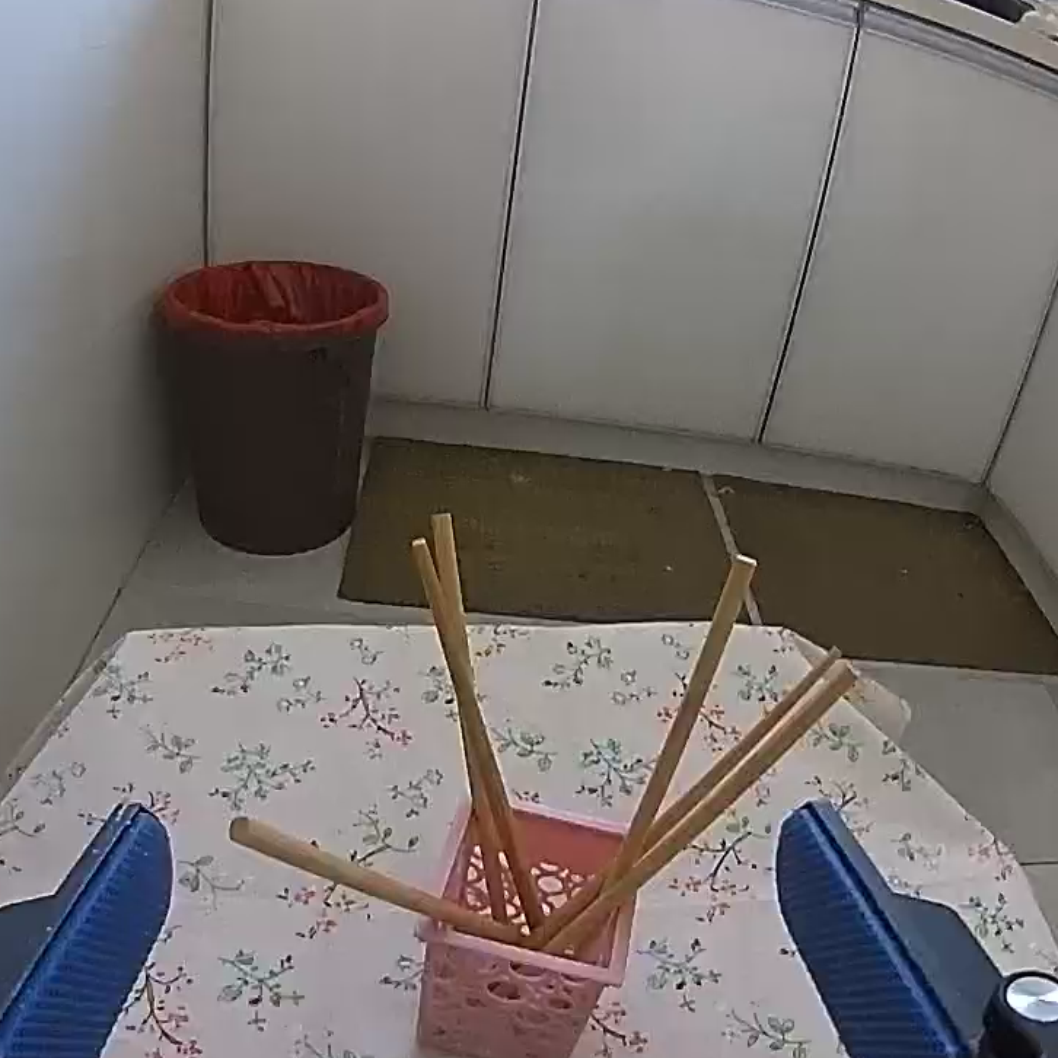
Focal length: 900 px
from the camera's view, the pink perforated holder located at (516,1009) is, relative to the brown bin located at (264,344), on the right.
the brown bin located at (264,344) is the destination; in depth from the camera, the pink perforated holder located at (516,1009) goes farther
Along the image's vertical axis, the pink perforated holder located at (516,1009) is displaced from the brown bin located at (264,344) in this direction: down.
